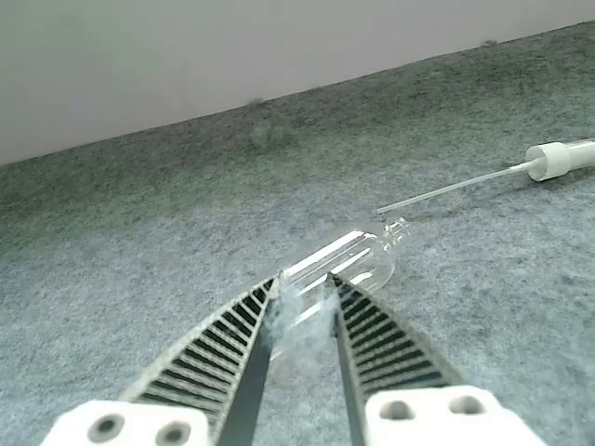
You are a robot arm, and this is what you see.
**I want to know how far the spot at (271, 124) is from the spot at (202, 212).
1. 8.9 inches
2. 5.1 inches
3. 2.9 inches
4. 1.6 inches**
2. 5.1 inches

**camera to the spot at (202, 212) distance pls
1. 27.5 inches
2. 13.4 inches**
2. 13.4 inches

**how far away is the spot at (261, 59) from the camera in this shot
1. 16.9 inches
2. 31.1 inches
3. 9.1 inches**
1. 16.9 inches

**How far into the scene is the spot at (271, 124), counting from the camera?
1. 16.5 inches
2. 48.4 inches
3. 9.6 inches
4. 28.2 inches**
1. 16.5 inches

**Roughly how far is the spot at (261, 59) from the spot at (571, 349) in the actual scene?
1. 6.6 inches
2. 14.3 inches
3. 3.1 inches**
2. 14.3 inches

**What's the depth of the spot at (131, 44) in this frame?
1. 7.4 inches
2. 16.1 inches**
2. 16.1 inches

